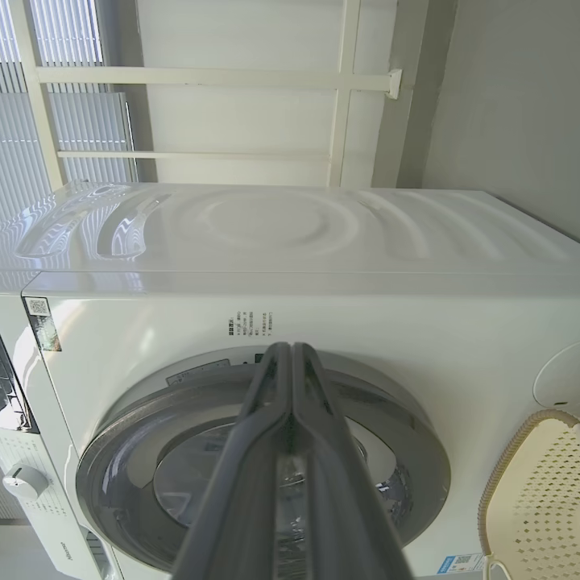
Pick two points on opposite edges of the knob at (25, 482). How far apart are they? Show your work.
Actual size ≈ 5.0 cm
Endpoints: (10, 469), (40, 494)
Apparent size = √((40 − 10)² + (494 − 469)²) = 39 px
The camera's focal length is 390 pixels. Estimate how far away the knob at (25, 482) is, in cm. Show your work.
Depth = focal length × actual size / apparent size = 390 × 5.0 / 39 = 50.0 cm
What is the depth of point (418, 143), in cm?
95.5
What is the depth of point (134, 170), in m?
1.09
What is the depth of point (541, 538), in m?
0.52
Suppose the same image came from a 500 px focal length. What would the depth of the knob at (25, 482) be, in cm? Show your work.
Depth = focal length × actual size / apparent size = 500 × 5.0 / 39 = 64.1 cm
